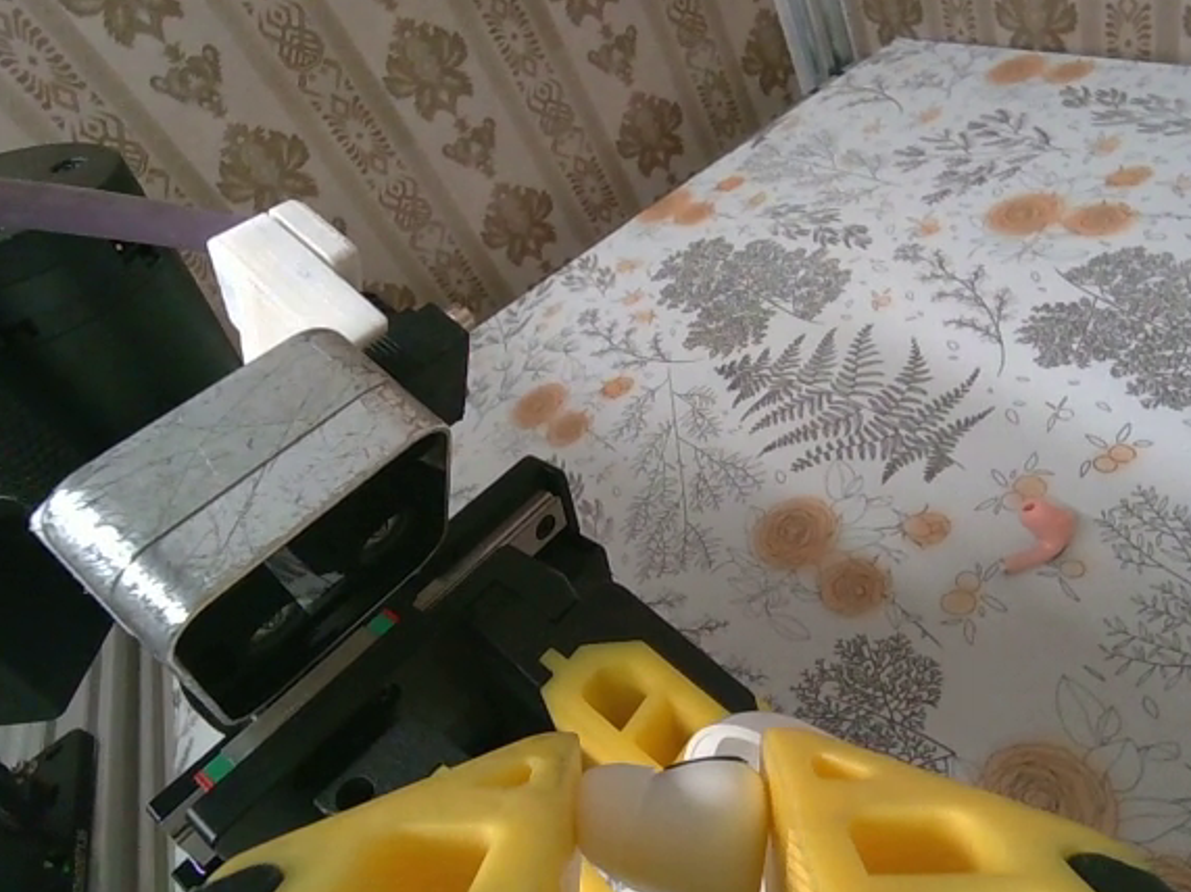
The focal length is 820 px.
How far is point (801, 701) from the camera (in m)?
0.307
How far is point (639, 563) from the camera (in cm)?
39.0
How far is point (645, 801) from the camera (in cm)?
8.2
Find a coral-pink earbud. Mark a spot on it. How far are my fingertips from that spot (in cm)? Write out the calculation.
Where the fingertips would meet: at (671, 770), depth ≈ 9.3 cm
Coral-pink earbud: at (1046, 522), depth ≈ 30.4 cm
Forward = object depth − fingertip depth = 30.4 − 9.3 = 21.1 cm
Right of the fingertips ≈ 14.3 cm
Down from the fingertips ≈ -1.2 cm
Total distance = √(forward² + right² + down²) = √(21.1² + 14.3² + (-1.2)²) = 25.5 cm
